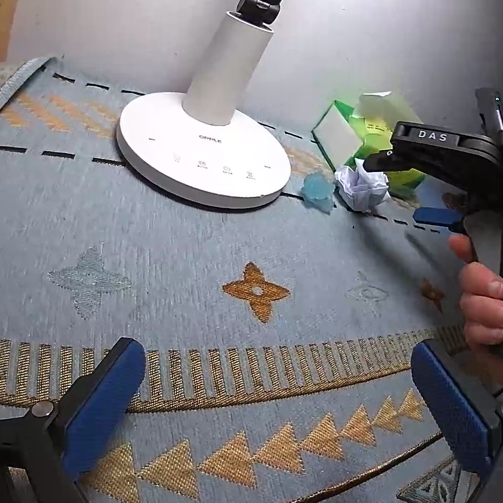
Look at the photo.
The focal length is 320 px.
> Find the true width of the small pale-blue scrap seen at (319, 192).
roughly 3.2 centimeters
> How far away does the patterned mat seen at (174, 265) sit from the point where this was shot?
roughly 17.9 centimeters
